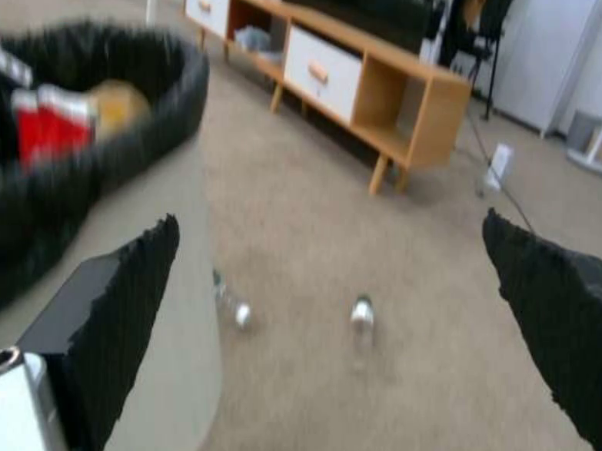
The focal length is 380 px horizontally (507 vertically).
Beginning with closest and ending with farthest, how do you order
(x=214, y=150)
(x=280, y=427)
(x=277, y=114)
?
(x=280, y=427), (x=214, y=150), (x=277, y=114)

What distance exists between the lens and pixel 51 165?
6.87 inches

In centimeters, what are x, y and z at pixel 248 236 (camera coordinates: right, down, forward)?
(-14.5, 2.3, 104.5)

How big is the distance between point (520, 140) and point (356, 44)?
85.58 inches

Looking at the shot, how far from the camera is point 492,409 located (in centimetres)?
79.0

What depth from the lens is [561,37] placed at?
3.241m

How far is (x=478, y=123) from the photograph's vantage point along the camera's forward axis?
3.105 metres

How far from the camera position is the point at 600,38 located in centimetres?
327.5

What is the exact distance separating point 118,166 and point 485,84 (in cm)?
406.4

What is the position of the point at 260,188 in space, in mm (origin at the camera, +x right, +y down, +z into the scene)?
(-137, -93, 1267)

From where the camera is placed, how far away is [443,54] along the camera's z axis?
112.31 inches

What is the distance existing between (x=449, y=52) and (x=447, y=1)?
293 millimetres

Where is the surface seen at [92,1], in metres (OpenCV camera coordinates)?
(-1.540, -1.245, 2.775)

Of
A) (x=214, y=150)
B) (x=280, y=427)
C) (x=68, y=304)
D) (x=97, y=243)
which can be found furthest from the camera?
(x=214, y=150)

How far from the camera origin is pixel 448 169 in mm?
1957

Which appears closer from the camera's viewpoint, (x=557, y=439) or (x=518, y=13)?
(x=557, y=439)

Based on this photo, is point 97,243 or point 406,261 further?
point 406,261

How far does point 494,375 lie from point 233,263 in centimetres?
65.8

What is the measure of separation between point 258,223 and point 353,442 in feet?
1.900

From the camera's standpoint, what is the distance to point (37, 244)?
0.176 m

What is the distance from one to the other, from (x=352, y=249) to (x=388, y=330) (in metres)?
0.279

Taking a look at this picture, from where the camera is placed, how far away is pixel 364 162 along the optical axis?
1.702 metres
